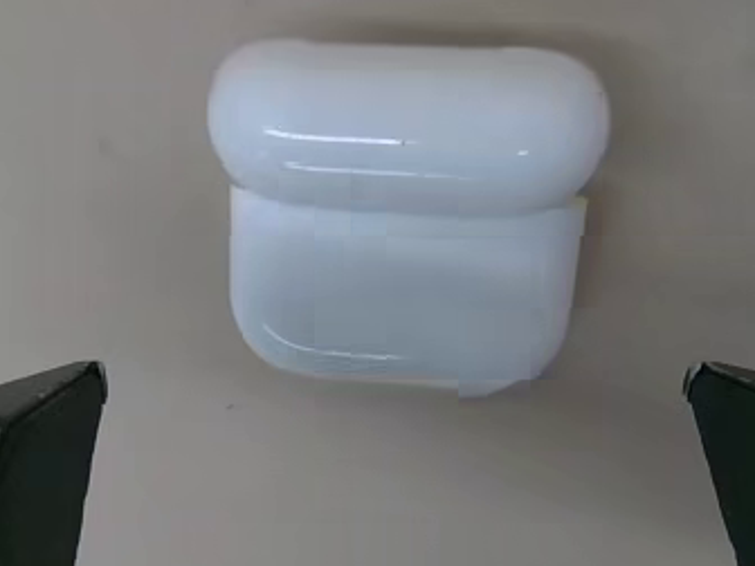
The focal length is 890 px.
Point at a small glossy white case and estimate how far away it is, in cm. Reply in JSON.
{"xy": [403, 214], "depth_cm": 11.1}
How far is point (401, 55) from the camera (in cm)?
10.6
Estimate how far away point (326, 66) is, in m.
0.106
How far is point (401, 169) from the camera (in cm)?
10.5
